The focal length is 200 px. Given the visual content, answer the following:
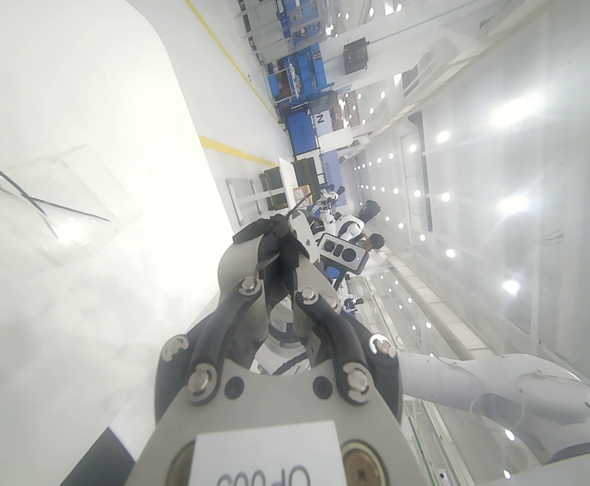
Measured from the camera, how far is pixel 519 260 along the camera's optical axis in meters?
3.630

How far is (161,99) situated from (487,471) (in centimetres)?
684.4

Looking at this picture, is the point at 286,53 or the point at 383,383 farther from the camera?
the point at 286,53

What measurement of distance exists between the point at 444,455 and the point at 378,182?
21.113 feet

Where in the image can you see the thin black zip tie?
(300,203)

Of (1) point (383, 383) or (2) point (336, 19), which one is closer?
(1) point (383, 383)

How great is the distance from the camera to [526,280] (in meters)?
3.585

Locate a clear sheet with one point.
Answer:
(69, 206)

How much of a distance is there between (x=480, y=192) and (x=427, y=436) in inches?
198.68

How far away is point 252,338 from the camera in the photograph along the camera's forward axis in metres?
0.094

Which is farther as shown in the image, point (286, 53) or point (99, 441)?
point (286, 53)

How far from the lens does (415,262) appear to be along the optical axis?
6.020 m

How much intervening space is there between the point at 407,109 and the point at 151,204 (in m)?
6.859

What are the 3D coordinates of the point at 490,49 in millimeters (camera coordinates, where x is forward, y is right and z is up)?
(3524, 3550, 3290)

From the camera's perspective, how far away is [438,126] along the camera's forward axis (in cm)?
471.3

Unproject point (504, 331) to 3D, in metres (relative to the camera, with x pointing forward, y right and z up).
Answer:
(4.050, 4.349, -1.779)

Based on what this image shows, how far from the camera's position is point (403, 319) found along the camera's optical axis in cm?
521.9

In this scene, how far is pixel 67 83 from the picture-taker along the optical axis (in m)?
0.259

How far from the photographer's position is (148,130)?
14.69 inches
